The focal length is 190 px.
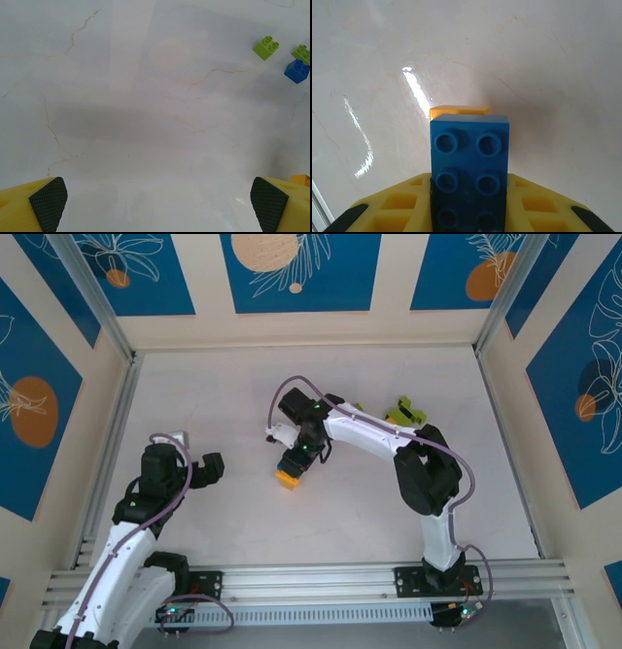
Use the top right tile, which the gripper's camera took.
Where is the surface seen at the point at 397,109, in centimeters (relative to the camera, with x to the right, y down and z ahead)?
(-6.4, -0.6, 17.9)

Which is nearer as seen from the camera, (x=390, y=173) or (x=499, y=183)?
(x=499, y=183)

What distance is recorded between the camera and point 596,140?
0.446 feet

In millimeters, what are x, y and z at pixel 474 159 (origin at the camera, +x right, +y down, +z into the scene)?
(3, 17, 74)

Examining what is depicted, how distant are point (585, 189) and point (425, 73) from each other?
158 millimetres

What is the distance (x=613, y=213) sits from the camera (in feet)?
0.46

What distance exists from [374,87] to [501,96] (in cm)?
12.0

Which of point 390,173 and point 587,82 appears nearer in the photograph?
point 587,82

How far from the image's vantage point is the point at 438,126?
0.07 m

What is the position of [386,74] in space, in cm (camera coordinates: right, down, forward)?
(-7.4, -3.8, 17.5)

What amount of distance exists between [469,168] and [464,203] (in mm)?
15

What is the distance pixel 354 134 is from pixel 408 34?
0.12 metres

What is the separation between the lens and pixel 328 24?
0.18 metres

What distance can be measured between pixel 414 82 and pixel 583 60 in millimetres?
132

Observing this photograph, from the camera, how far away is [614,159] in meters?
0.14

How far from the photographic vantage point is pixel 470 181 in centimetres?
7.5

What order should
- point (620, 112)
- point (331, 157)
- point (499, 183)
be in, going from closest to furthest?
point (499, 183), point (620, 112), point (331, 157)

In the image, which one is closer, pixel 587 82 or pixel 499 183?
pixel 499 183

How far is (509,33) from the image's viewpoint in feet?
0.46

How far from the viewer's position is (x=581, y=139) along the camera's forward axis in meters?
0.14

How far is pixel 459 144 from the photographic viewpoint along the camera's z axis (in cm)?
7.3

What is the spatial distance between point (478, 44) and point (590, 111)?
9.5 centimetres

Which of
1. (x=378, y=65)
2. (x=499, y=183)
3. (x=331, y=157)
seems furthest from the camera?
(x=331, y=157)
